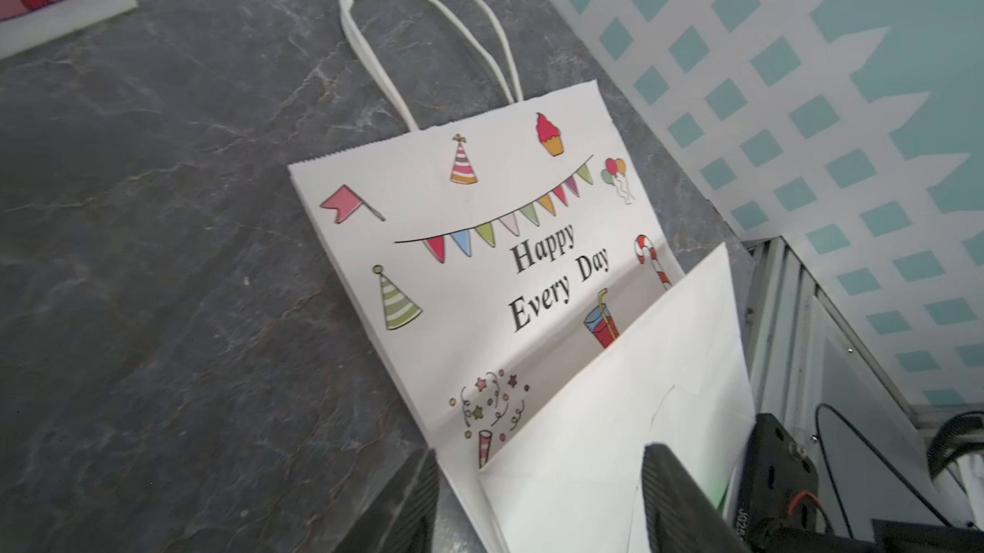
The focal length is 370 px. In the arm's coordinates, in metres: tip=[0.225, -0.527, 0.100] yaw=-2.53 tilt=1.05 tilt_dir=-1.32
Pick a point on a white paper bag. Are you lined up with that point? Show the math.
White paper bag: pixel (490, 231)
Spot straight below the gripper: (432, 470)
Error right in the picture ≈ 0.014 m
Error up in the picture ≈ 0.109 m
Picture right, in the arm's axes = (cos(yaw), sin(yaw)) = (cos(-2.53), sin(-2.53)) = (-0.819, -0.574)
Picture up, in the arm's axes = (-sin(yaw), cos(yaw)) = (0.574, -0.819)
Move = error right × picture right + error up × picture up = 0.014 × (-0.819, -0.574) + 0.109 × (0.574, -0.819) = (0.051, -0.097) m
Target = tip + move = (0.225, -0.527) + (0.051, -0.097) = (0.276, -0.624) m
Distance to move = √(0.051² + (-0.097)²) = 0.110 m
Lined up (within 0.02 m)? 0.110 ≥ 0.02, so no
